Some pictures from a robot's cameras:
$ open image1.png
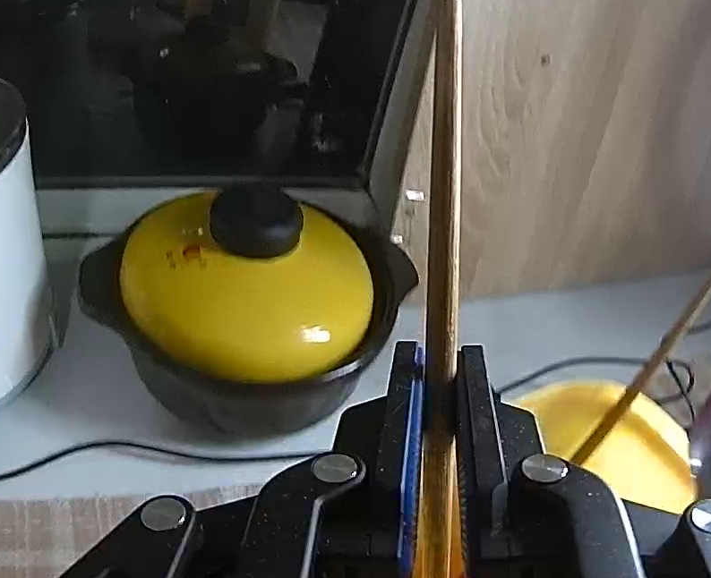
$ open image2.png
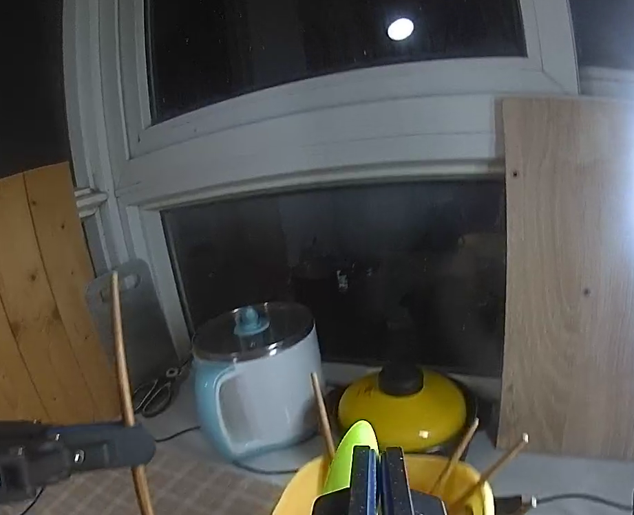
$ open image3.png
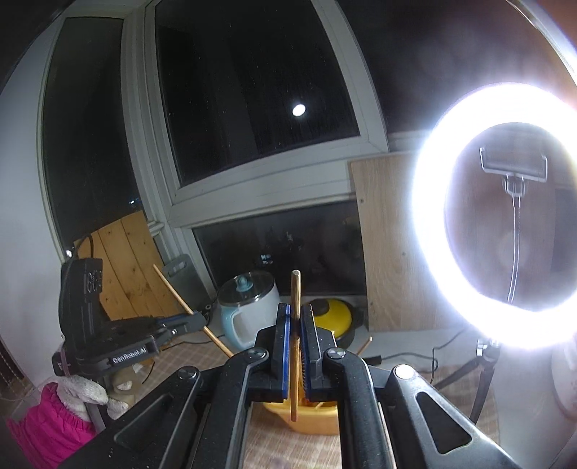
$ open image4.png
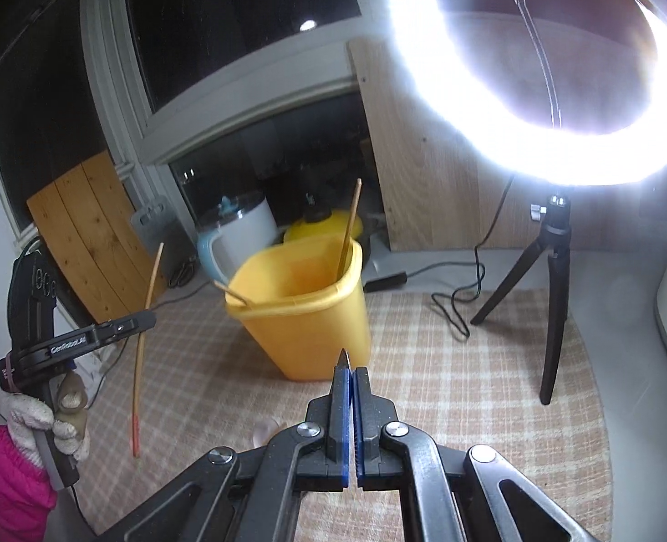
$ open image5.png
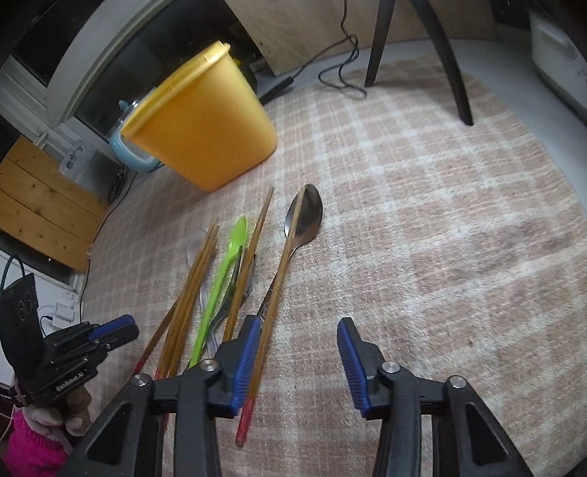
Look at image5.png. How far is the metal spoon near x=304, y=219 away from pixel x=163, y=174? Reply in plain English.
Somewhere around 36.8 centimeters.
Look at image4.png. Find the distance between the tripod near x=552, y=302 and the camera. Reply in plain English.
The camera is 20.3 centimeters from the tripod near x=552, y=302.
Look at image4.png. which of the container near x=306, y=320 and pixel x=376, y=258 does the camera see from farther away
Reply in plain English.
Pixel x=376, y=258, by depth.
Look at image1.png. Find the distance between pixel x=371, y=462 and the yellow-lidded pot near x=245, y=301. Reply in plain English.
I get 19.2 centimeters.
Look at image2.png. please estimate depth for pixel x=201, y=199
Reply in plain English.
Roughly 68.1 centimeters.
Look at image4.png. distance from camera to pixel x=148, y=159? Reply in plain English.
It's roughly 62.6 centimeters from the lens.
